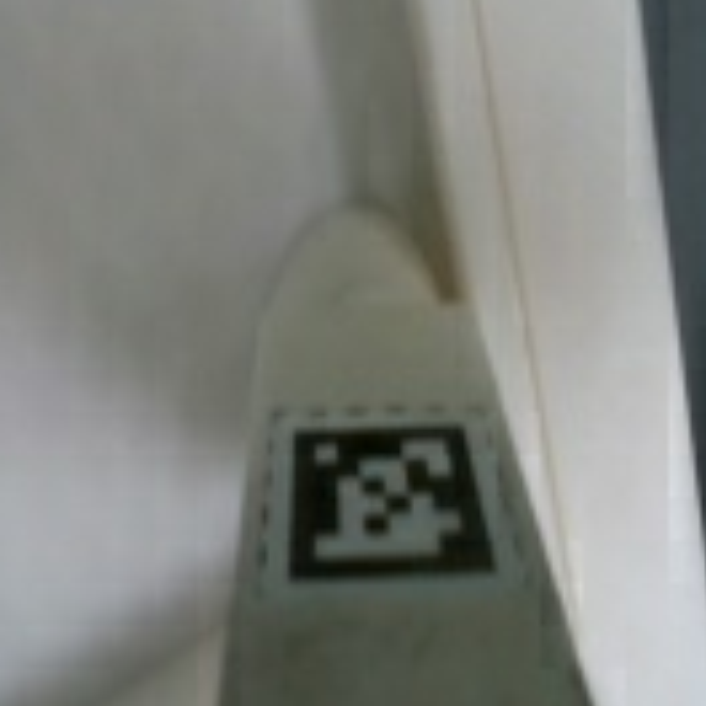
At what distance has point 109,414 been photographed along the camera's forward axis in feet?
0.493

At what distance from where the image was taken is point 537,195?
0.390 ft

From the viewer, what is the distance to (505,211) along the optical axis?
11.9 cm

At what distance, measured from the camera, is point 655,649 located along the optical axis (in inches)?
5.31

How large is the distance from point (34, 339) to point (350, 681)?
3.78 inches

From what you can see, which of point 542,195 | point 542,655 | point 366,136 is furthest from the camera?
point 366,136

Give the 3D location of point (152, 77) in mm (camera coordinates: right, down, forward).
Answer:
(-33, -26, 139)

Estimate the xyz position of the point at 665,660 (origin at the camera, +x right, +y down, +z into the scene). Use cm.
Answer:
(5.0, 2.7, 13.5)

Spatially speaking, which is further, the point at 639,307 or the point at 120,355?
the point at 120,355

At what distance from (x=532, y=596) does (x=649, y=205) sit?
5.6 cm

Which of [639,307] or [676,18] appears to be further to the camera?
[676,18]

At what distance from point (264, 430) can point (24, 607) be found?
0.085m

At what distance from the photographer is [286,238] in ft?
0.479

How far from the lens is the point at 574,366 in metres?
0.124

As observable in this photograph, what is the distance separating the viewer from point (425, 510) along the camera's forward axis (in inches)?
3.30

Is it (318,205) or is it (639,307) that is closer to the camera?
(639,307)

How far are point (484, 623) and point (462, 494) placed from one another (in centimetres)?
1.2

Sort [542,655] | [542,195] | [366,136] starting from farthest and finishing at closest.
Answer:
[366,136] > [542,195] > [542,655]

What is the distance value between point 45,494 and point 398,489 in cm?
9.0

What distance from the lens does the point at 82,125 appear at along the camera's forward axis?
140 mm

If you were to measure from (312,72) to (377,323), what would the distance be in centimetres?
4.2

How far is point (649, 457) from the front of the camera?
0.420 feet

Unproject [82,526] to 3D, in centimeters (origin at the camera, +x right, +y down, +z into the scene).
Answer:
(-5.0, 1.8, 15.4)
